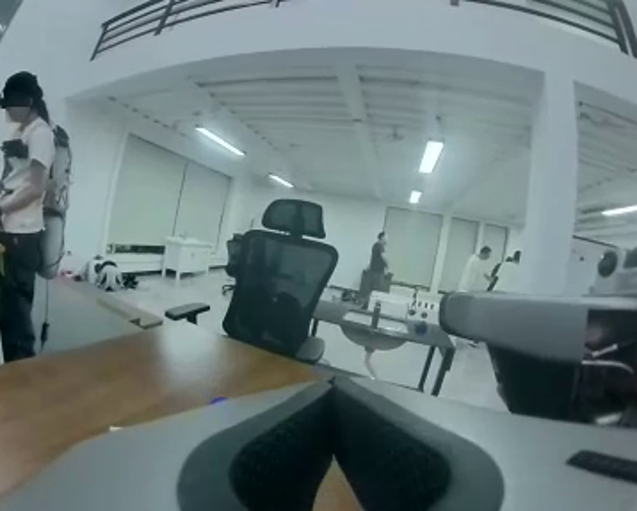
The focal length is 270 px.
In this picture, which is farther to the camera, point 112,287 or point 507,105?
point 112,287

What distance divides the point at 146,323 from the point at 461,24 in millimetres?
3586

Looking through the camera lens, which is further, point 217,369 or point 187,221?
point 187,221

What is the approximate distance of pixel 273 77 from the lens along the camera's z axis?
2421mm

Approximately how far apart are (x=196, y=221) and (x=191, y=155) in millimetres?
1384

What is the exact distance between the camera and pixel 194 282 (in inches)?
195.39

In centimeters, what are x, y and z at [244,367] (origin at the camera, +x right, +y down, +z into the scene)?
(-15.5, 23.4, 52.9)

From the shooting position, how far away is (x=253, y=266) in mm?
1316

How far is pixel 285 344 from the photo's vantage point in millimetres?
1208

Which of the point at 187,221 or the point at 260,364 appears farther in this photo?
the point at 187,221

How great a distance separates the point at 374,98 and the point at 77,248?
173.93 inches

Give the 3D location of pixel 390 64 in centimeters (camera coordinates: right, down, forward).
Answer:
(49.6, -133.3, 159.9)

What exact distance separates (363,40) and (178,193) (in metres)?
4.858

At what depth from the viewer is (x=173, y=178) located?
4918 millimetres

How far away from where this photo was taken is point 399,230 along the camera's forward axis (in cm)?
488.2

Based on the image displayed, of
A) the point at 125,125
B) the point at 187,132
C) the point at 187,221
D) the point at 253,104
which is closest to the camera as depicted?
the point at 253,104

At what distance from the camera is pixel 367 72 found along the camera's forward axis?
82.57 inches

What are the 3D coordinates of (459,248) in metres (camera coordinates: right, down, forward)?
(2.659, -0.130, 4.680)

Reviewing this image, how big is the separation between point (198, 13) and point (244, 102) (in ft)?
3.843

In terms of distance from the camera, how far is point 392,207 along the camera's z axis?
192.51 inches

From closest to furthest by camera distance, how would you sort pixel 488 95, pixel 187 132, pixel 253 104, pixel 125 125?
1. pixel 488 95
2. pixel 253 104
3. pixel 125 125
4. pixel 187 132

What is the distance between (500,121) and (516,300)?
313.3 cm

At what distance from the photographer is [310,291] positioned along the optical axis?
1.224 m
